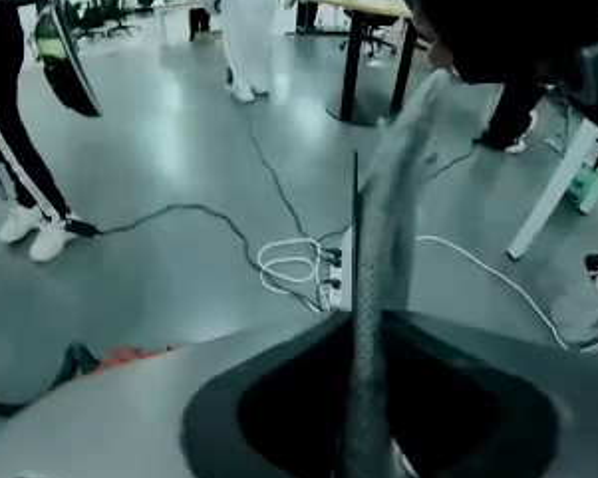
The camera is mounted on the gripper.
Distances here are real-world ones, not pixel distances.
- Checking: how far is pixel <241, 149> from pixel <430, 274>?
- ~4.0ft
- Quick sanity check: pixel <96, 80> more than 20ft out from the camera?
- no
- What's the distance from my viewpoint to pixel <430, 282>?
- ~3.6ft
